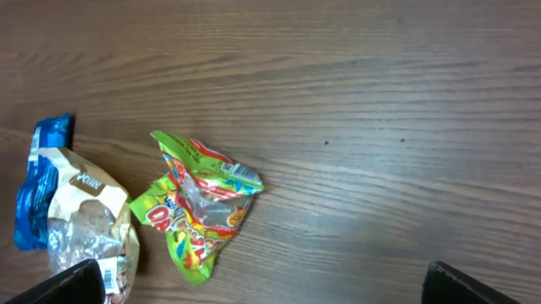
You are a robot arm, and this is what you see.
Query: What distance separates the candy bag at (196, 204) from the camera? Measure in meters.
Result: 0.343 meters or so.
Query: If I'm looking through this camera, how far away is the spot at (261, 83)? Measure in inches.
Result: I'd estimate 15.6 inches.
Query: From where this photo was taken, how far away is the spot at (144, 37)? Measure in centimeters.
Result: 45.2 centimeters or so.
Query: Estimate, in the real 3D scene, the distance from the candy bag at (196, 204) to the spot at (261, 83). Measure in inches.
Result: I'd say 6.3 inches.
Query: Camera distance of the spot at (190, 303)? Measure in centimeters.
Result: Around 38.5 centimeters.
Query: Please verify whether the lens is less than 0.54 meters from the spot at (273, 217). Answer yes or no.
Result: yes
